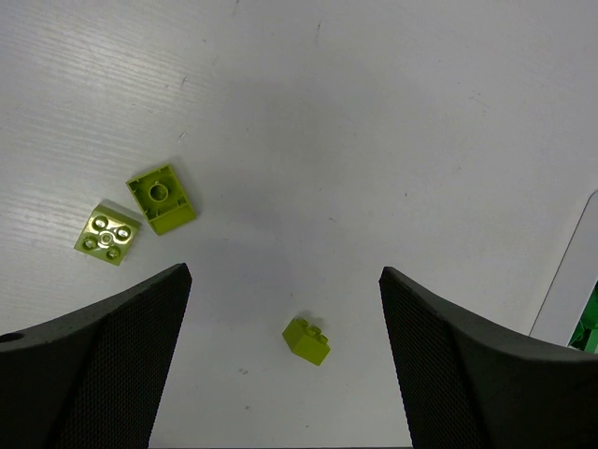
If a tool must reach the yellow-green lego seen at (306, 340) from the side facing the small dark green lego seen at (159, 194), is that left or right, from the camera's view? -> Left.
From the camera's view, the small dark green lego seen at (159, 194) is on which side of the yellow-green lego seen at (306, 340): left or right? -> Left.
